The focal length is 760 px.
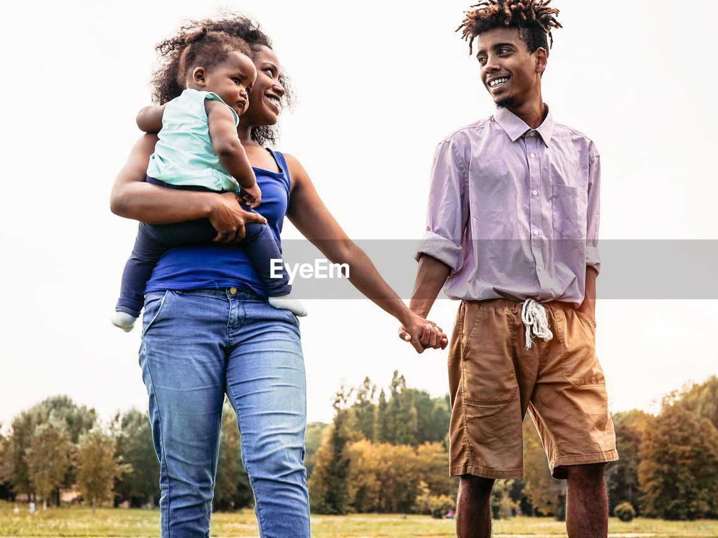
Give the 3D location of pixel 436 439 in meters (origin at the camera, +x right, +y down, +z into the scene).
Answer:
(1.55, 3.41, 15.10)

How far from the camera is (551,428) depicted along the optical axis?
2.69m

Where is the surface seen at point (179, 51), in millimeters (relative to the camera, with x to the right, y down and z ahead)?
(-564, -682, 2385)

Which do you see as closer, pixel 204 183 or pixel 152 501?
pixel 204 183

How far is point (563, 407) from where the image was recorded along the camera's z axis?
2685 mm

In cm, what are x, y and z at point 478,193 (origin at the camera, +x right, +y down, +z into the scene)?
(45, -28, 284)

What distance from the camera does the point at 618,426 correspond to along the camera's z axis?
15.2m

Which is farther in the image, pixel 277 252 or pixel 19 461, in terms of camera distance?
pixel 19 461

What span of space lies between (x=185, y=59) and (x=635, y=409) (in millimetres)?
15085

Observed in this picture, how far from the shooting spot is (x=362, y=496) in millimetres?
14204

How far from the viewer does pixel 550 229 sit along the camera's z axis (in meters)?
2.78

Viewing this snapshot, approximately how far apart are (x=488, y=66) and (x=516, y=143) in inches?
12.7

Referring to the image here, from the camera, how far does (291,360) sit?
6.65 feet

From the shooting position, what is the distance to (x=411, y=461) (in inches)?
583

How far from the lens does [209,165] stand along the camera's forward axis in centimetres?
203

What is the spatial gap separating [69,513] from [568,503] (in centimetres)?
1459

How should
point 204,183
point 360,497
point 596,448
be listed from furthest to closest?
1. point 360,497
2. point 596,448
3. point 204,183

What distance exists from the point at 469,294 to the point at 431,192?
1.44 feet

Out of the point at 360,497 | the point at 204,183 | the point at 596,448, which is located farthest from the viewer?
the point at 360,497

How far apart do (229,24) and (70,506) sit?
1495cm

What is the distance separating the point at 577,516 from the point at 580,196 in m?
1.18

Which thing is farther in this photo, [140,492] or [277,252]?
[140,492]

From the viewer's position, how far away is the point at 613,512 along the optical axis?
593 inches
